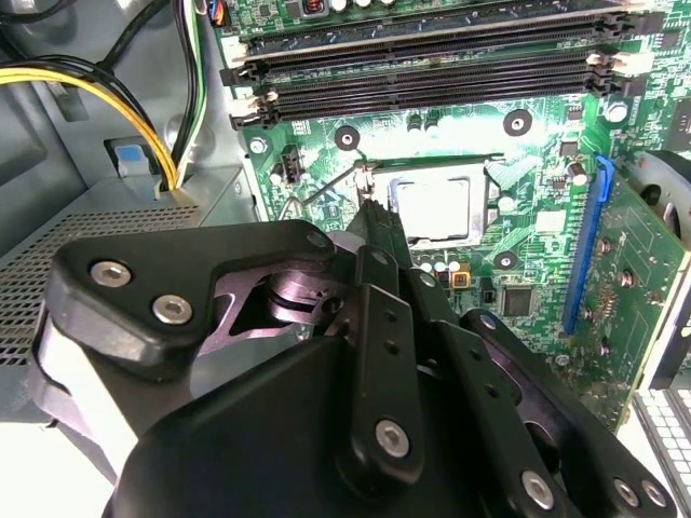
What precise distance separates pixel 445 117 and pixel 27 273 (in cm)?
18.6

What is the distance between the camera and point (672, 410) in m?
0.243

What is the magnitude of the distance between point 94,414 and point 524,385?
9.2 centimetres

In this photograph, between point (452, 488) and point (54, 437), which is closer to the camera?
point (452, 488)

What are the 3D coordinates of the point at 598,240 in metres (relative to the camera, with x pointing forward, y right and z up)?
(0.196, 0.118, 0.008)

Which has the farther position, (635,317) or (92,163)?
(92,163)

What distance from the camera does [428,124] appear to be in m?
0.191

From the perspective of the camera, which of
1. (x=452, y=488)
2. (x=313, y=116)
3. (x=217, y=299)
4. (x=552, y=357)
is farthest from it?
(x=552, y=357)

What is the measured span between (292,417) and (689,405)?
0.279 m

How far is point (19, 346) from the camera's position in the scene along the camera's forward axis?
5.21 inches

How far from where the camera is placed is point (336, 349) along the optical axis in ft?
0.284

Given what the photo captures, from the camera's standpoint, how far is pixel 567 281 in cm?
23.1

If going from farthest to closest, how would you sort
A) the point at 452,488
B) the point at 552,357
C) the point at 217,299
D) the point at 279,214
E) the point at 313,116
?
the point at 552,357 → the point at 279,214 → the point at 313,116 → the point at 217,299 → the point at 452,488

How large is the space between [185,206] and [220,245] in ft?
0.383

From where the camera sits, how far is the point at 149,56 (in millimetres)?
198

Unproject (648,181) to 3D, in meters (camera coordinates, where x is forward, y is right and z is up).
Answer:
(0.159, 0.114, 0.028)

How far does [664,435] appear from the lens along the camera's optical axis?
23.2 centimetres

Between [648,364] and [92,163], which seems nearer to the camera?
[648,364]

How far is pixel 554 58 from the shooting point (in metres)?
0.164

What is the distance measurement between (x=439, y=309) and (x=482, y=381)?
0.032 m

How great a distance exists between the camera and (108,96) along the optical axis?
0.157 metres

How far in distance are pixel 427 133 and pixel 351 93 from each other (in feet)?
0.126

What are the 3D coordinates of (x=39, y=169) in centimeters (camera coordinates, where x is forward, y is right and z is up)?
(22.1, -15.9, 4.5)
